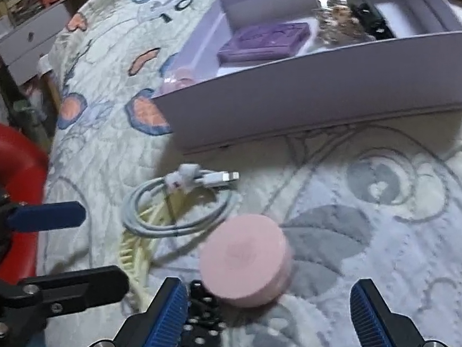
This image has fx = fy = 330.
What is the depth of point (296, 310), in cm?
15.7
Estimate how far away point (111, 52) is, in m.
0.51
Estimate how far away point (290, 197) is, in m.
0.20
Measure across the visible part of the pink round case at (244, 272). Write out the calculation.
Real size ≈ 5.2 cm
Endpoints: (243, 308), (247, 213)
Apparent size = √((247 - 243)² + (308 - 213)²) = 95 px
